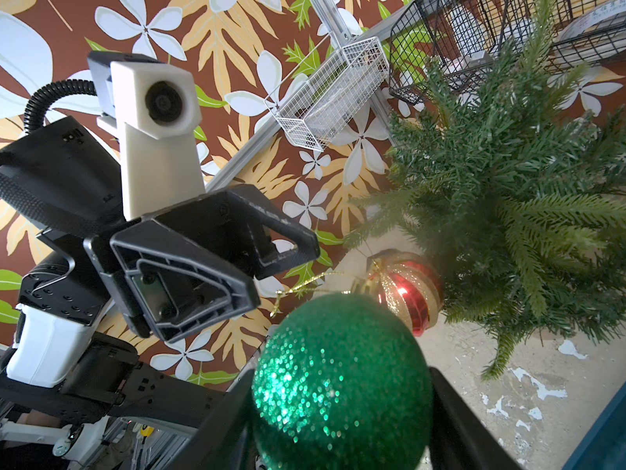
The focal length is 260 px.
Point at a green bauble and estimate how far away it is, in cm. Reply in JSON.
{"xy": [342, 389], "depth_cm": 6.7}
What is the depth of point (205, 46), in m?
0.586
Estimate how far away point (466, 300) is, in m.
0.260
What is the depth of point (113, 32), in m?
0.509
